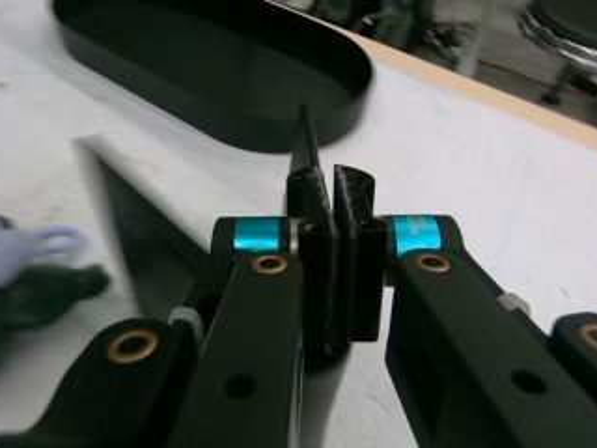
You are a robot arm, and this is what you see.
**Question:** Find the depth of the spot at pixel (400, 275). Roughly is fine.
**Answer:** 8 cm

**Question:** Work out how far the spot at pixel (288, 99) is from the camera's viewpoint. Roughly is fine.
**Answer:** 32 cm

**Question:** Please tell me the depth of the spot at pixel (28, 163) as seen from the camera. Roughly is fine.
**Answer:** 25 cm

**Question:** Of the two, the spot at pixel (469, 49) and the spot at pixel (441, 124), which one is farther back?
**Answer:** The spot at pixel (469, 49)

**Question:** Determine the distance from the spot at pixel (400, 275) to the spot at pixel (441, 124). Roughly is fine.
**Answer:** 29 cm

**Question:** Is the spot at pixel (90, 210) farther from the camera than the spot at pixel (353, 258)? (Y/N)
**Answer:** Y

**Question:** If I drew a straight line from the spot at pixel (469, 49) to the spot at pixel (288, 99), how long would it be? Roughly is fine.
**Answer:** 162 cm

